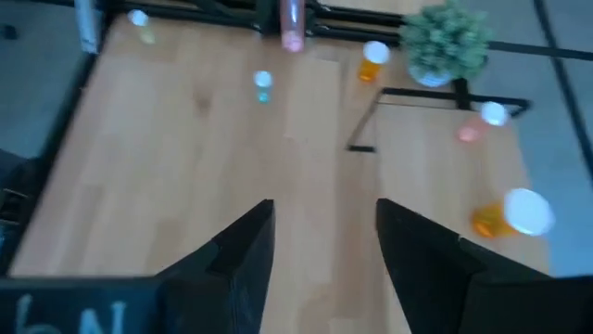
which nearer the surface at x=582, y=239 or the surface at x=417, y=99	the surface at x=417, y=99
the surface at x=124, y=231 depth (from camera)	46.3 cm
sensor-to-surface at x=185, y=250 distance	45.9 cm
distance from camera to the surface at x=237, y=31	63.0 cm
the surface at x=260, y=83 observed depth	51.2 cm
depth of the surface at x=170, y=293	3.7 cm
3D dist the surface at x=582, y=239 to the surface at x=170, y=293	177.4 cm
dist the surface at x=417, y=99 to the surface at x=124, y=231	47.9 cm
